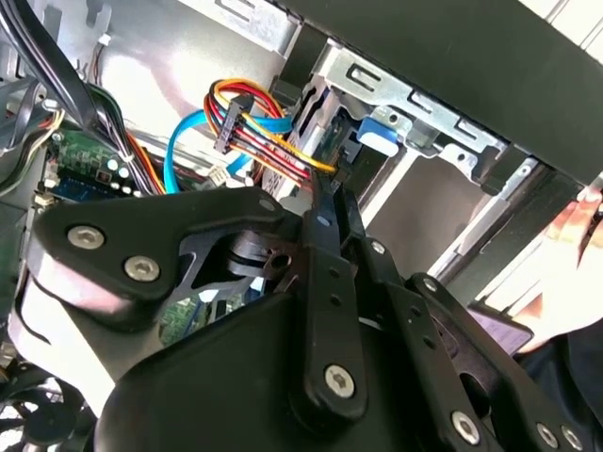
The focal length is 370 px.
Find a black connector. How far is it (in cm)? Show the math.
Location: (241, 104)
Edges: (215, 149), (246, 95)
Size in the image = sqrt((246 - 215)**2 + (149 - 95)**2) = 62 px
Actual size ~ 2.6 cm
Distance from the camera = focal length * actual size / size in the image = 370 * 2.6 / 62 = 15.5 cm
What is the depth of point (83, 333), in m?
0.066
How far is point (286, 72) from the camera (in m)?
0.124
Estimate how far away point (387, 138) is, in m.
0.146
